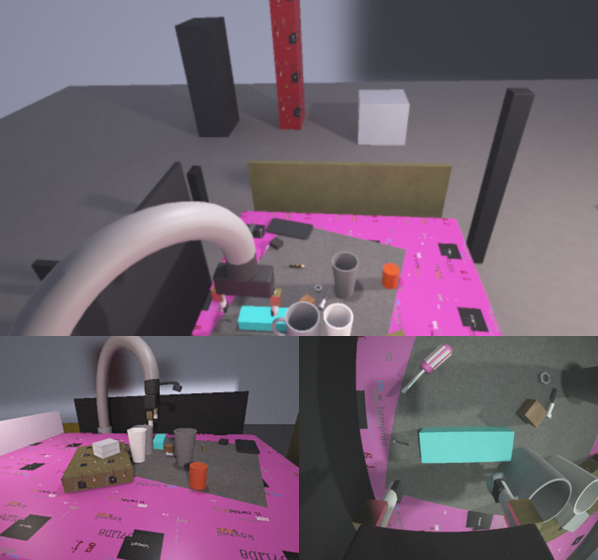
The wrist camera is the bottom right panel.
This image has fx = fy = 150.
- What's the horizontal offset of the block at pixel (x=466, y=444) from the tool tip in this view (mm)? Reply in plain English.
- The left/right displacement of the block at pixel (x=466, y=444) relative to the tool tip is 26mm right.
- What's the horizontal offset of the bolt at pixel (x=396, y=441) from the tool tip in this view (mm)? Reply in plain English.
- The left/right displacement of the bolt at pixel (x=396, y=441) relative to the tool tip is 82mm left.
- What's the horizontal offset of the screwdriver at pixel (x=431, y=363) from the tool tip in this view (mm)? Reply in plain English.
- The left/right displacement of the screwdriver at pixel (x=431, y=363) relative to the tool tip is 22mm left.
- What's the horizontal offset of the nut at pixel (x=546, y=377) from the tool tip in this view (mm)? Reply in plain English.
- The left/right displacement of the nut at pixel (x=546, y=377) relative to the tool tip is 161mm right.
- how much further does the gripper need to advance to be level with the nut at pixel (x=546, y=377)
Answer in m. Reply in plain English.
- Depth-wise, along the approach, the nut at pixel (x=546, y=377) lies in front of the fingers by 0.08m.
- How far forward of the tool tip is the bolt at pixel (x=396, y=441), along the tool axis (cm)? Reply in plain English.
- The approach-axis offset between the TCP and the bolt at pixel (x=396, y=441) is 8cm.
